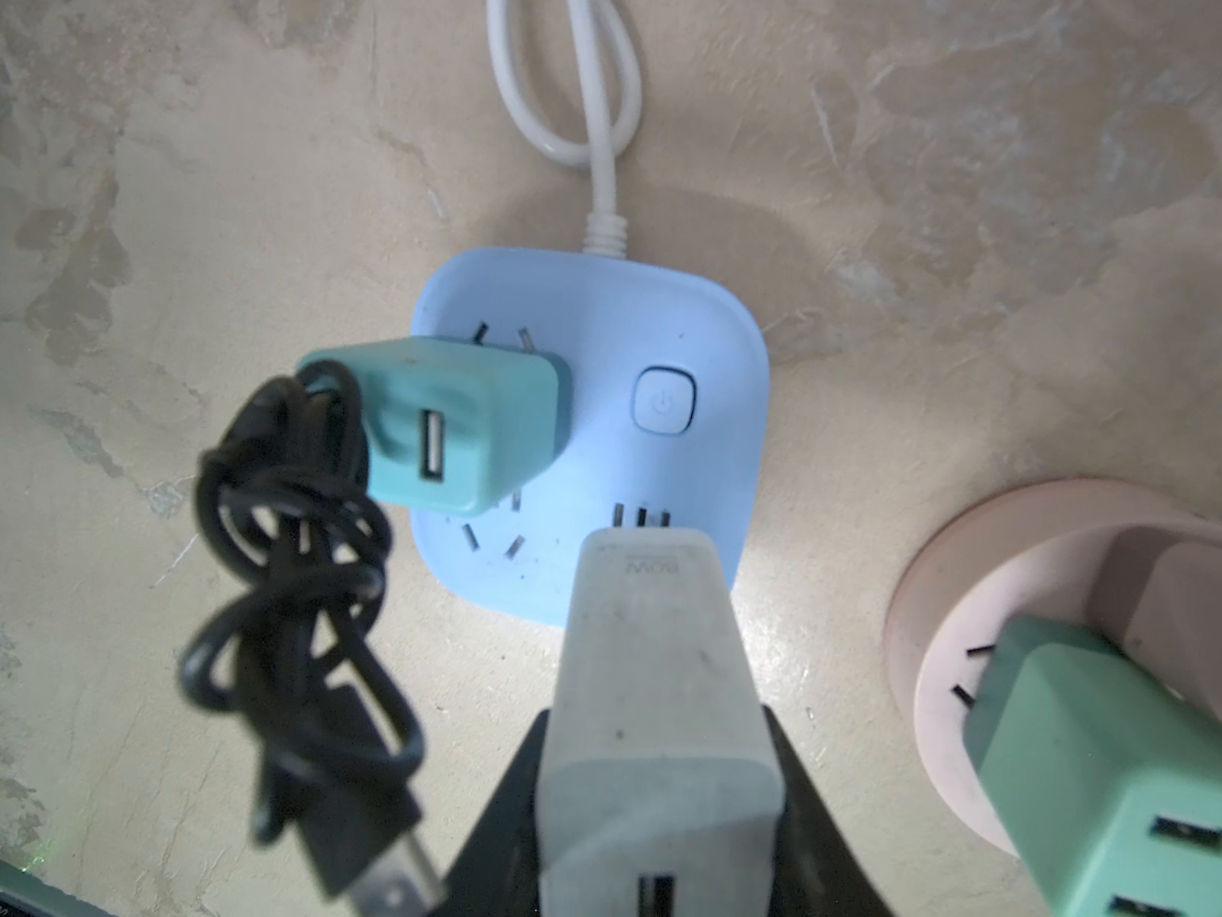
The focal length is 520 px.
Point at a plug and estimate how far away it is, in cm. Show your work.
Position in the image: (1142, 823)
Endpoints: (1034, 879), (1171, 696)
Span in the image = √((1171 − 1034)² + (879 − 696)²) = 229 px
Physical span ≈ 4.3 cm
Distance from the camera = focal length × physical span / span in the image = 520 × 4.3 / 229 = 9.8 cm
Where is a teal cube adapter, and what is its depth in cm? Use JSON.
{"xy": [459, 406], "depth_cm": 9.3}
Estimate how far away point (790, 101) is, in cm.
13.7
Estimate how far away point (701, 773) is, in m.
0.063
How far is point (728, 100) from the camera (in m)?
0.140
